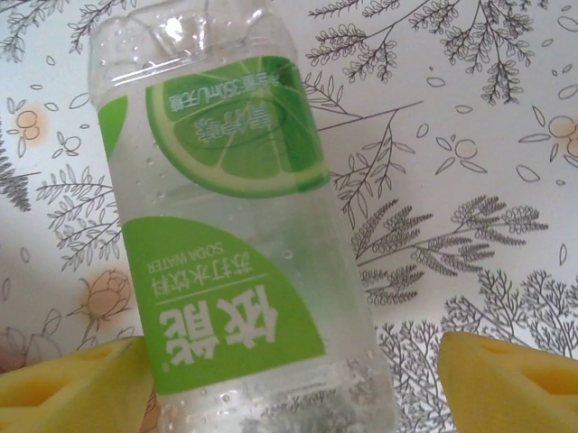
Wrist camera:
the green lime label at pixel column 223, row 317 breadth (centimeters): 3.4
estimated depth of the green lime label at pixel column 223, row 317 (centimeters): 7.6
